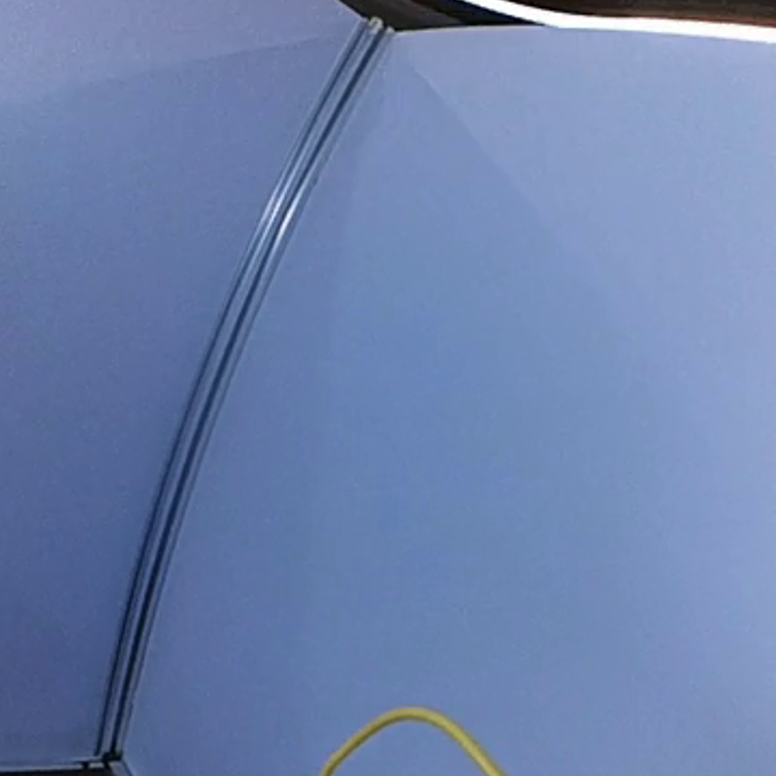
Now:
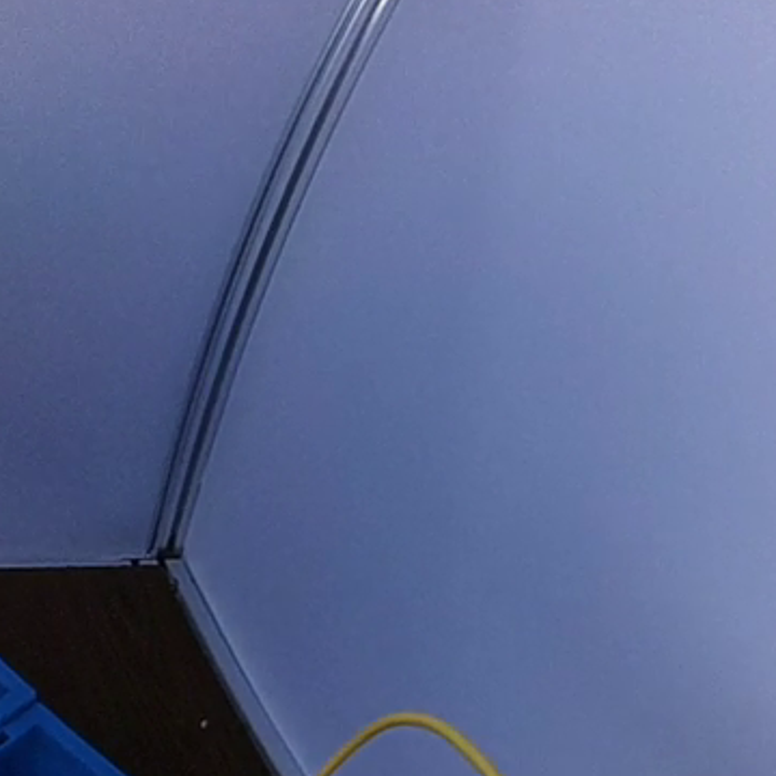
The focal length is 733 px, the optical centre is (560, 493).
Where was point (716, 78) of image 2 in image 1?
[437, 454]
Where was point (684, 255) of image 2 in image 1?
[418, 589]
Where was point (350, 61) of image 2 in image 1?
[215, 383]
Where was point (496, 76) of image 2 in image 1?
[309, 425]
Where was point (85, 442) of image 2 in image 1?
[41, 676]
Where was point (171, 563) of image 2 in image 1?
[113, 765]
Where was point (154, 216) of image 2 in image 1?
[79, 511]
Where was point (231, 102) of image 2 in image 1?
[129, 422]
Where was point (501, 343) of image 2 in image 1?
[319, 637]
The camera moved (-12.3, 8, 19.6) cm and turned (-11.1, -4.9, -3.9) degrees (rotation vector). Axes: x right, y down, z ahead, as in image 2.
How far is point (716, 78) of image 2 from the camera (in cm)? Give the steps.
In image 1: (437, 454)
Lens distortion: too large to triangulate
Estimated depth ≈ 33.9 cm
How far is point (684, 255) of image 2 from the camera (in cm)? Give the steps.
In image 1: (418, 589)
Lens distortion: too large to triangulate
Estimated depth ≈ 35.3 cm
